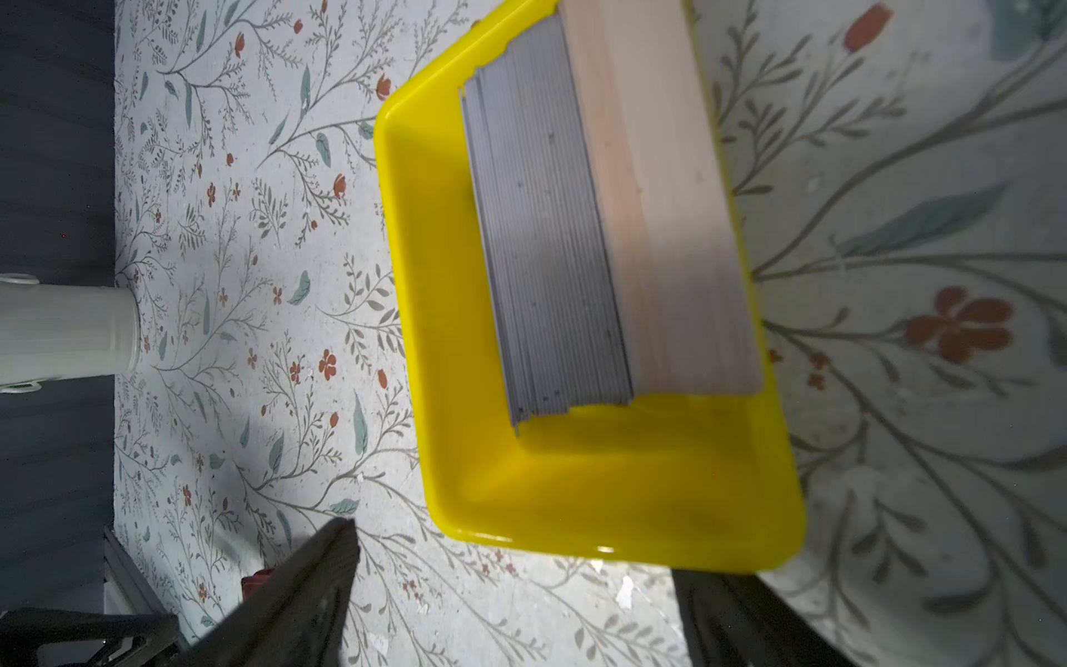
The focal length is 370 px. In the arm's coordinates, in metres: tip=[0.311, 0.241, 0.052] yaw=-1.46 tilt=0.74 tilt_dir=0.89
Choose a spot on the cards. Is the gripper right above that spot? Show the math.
Cards: at (548, 230)
Going straight down, the gripper lands at: (584, 488)
Offset right in the picture ≈ 0.010 m, after correcting for the viewing angle (in raw pixels, the point is left of the landing spot)
Offset up in the picture ≈ 0.071 m
Picture right, in the arm's axes = (cos(yaw), sin(yaw)) = (cos(-1.46), sin(-1.46)) = (0.111, -0.994)
Picture up, in the arm's axes = (-sin(yaw), cos(yaw)) = (0.994, 0.111)
Move = offset right × picture right + offset up × picture up = 0.010 × (0.111, -0.994) + 0.071 × (0.994, 0.111) = (0.072, -0.002) m
New position = tip + move = (0.311, 0.241) + (0.072, -0.002) = (0.383, 0.239) m
Length of the move = √(0.072² + (-0.002)²) = 0.072 m
Lined up (within 0.02 m)? 0.072 ≥ 0.02, so no
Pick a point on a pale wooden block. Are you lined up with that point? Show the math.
Pale wooden block: at (652, 202)
Going straight down, the gripper lands at: (584, 488)
Offset right in the picture ≈ 0.034 m
Offset up in the picture ≈ 0.074 m
Picture right, in the arm's axes = (cos(yaw), sin(yaw)) = (cos(-1.46), sin(-1.46)) = (0.111, -0.994)
Picture up, in the arm's axes = (-sin(yaw), cos(yaw)) = (0.994, 0.111)
Move = offset right × picture right + offset up × picture up = 0.034 × (0.111, -0.994) + 0.074 × (0.994, 0.111) = (0.077, -0.026) m
New position = tip + move = (0.311, 0.241) + (0.077, -0.026) = (0.388, 0.215) m
Length of the move = √(0.077² + (-0.026)²) = 0.081 m
Lined up (within 0.02 m)? 0.081 ≥ 0.02, so no
